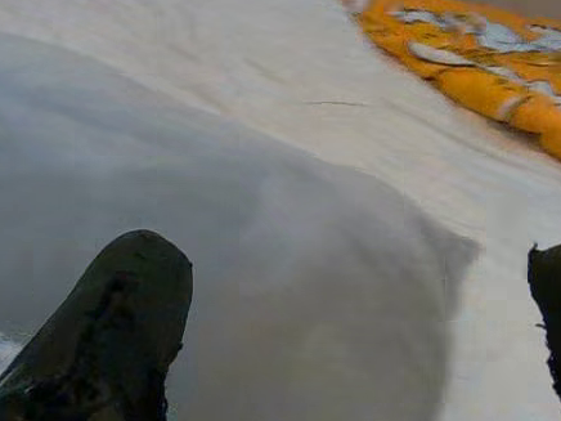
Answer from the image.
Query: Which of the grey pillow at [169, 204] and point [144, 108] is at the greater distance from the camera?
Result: Point [144, 108] is farther.
